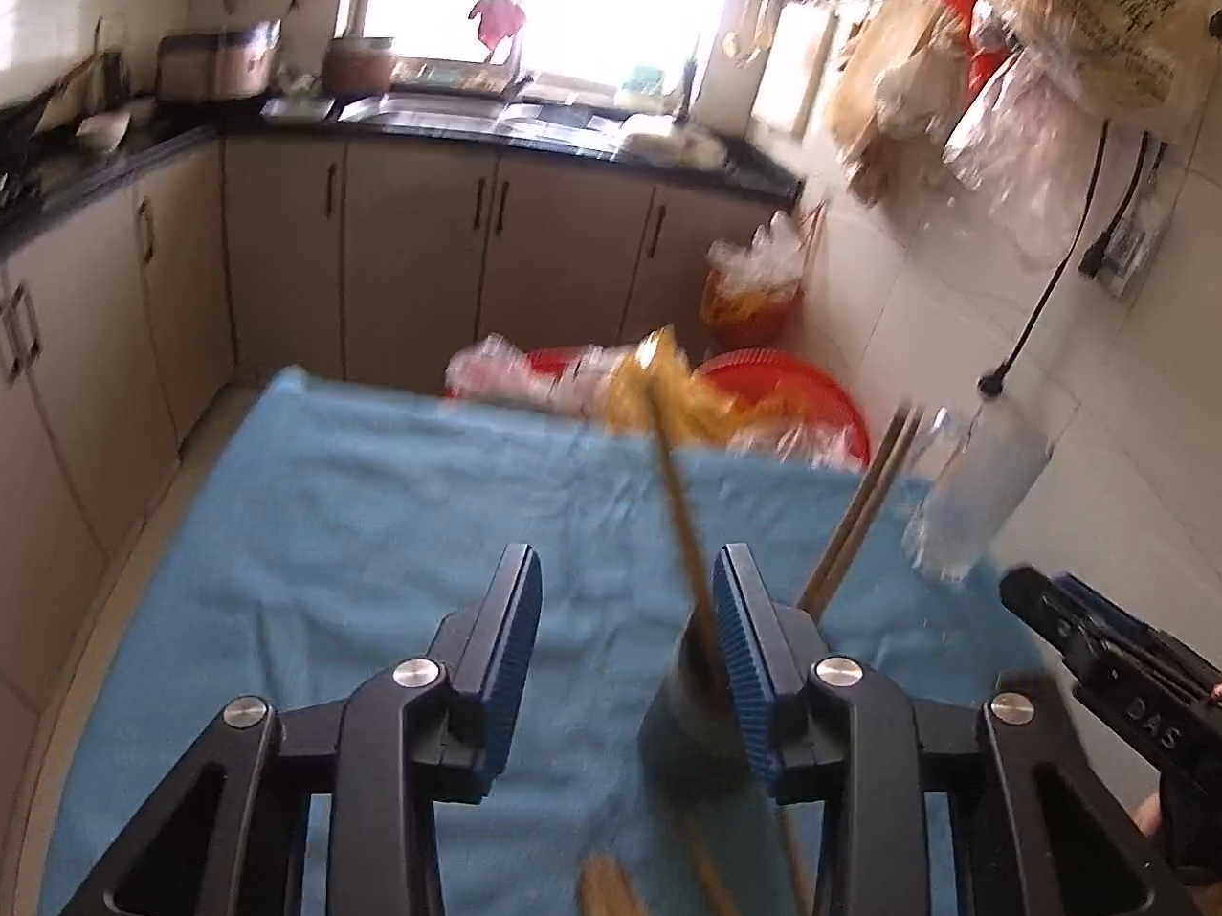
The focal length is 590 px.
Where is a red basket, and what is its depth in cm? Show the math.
Location: (747, 372)
Edges: (724, 355), (866, 429)
Size in the image = sqrt((866 - 724)^2 + (429 - 355)^2) = 160 px
Real size: about 26.5 cm
Depth = focal length * real size / size in the image = 590 * 26.5 / 160 = 97.7 cm
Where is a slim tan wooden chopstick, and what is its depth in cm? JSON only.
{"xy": [604, 908], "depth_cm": 21.2}
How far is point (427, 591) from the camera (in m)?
0.353
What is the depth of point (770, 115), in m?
1.448
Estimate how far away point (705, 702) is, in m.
0.233
